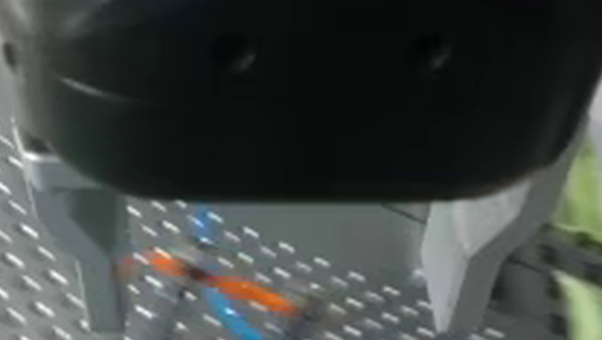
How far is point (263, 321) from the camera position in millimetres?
409

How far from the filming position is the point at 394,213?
0.516 metres

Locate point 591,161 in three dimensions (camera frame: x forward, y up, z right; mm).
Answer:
(665, 5, 208)

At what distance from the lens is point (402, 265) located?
0.484 meters

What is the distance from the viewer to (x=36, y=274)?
37.3 centimetres

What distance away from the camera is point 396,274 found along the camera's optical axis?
476 mm

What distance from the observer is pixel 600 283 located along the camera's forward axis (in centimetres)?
55.1

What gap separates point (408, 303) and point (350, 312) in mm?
39

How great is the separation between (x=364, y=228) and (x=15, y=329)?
21.4 cm

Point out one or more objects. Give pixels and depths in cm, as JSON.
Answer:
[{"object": "orange-tabbed clip", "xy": [216, 283], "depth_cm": 41.5}]

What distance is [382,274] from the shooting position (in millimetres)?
472

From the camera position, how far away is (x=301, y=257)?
0.455m

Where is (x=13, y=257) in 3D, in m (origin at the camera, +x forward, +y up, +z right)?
(0.375, -0.037, -0.125)
